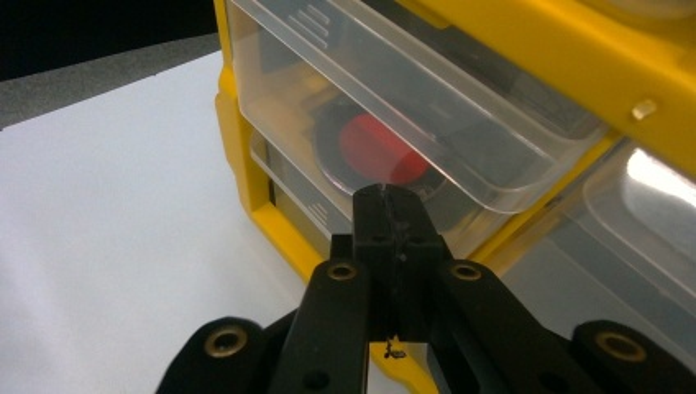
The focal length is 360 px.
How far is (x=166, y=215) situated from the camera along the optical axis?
26.0 cm

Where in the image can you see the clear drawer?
[386,91]

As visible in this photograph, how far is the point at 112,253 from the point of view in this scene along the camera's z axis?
0.239 m

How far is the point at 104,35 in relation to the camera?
1.054 m

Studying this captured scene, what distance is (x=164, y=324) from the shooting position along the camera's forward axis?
22.0cm

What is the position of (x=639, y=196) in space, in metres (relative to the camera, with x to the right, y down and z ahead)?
(0.052, 0.000, 0.062)

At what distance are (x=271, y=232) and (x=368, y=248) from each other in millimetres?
167

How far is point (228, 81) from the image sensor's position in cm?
16.2

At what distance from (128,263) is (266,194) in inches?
4.06

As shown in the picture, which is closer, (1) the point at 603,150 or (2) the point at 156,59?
(1) the point at 603,150

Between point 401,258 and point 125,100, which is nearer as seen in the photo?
point 401,258

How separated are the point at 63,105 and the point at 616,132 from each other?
52.21 inches

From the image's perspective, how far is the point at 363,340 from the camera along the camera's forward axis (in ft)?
0.182

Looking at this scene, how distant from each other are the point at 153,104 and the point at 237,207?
5.33 inches

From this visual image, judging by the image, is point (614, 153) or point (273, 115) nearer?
point (614, 153)

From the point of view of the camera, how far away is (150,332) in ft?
0.711

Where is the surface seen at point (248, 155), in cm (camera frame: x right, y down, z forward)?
(-5.4, -2.3, 19.6)

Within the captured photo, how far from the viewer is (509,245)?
84 millimetres
